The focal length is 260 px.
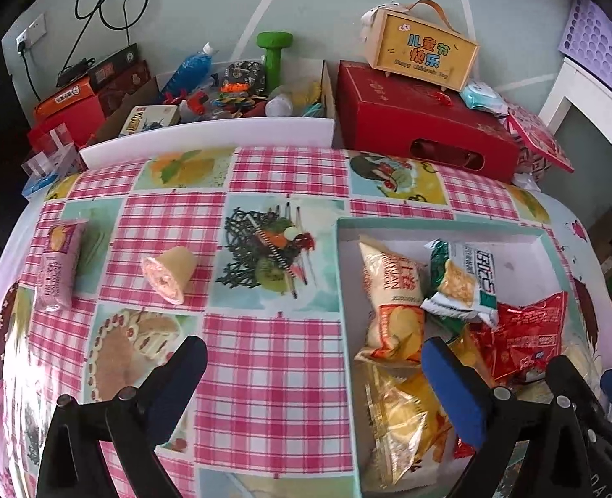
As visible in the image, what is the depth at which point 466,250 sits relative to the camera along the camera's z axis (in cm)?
17.3

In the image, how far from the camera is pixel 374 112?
326mm

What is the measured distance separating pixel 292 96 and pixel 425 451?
0.462m

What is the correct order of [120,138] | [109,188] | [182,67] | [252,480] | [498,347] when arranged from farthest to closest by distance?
1. [182,67]
2. [120,138]
3. [109,188]
4. [498,347]
5. [252,480]

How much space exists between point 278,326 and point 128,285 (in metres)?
0.150

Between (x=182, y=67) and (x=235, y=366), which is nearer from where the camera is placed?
(x=235, y=366)

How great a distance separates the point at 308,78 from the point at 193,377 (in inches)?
23.20

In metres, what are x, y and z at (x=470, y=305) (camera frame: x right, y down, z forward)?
(0.111, 0.036, 0.145)

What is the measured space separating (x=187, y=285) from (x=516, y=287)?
336mm

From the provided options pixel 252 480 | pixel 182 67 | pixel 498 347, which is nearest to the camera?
pixel 252 480

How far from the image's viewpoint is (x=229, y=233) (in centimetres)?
23.4

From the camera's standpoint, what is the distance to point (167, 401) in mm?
65

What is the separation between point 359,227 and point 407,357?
0.116m

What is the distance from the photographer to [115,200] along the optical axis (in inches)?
9.43

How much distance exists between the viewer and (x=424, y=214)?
0.257 metres

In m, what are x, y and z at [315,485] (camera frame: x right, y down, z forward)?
(0.005, 0.168, 0.127)

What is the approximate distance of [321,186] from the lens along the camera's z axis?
263mm

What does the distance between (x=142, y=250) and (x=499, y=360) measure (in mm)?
338

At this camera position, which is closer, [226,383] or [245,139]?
[226,383]

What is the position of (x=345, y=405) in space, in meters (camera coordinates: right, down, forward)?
(0.029, 0.114, 0.163)

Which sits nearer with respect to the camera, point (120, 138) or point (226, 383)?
point (226, 383)

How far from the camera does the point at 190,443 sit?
0.136 m

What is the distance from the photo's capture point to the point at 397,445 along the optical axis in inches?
4.04
